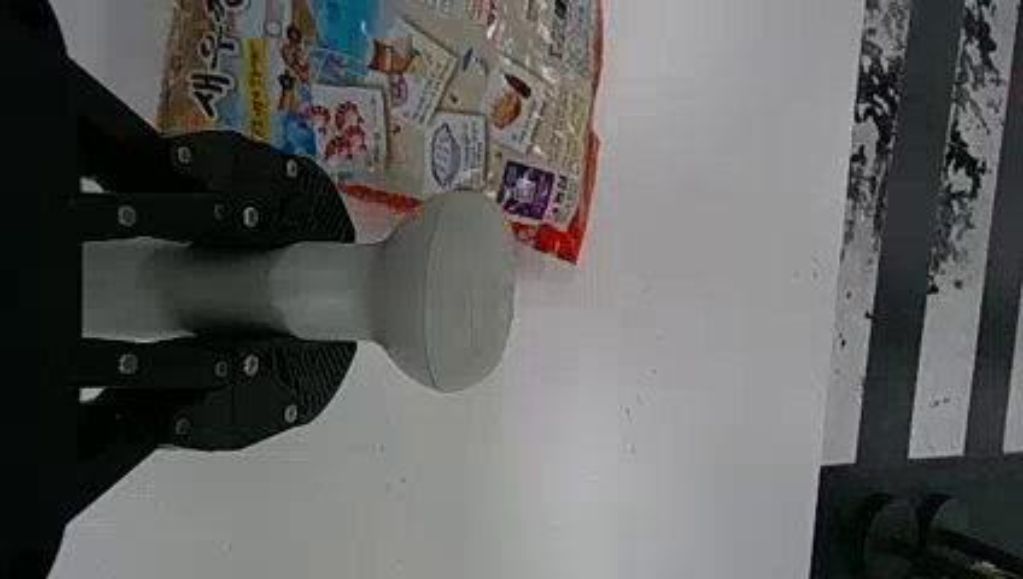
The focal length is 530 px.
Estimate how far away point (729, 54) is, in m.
0.39
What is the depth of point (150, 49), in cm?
22.9
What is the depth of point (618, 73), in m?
0.35
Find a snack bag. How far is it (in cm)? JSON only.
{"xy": [428, 92], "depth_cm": 24.2}
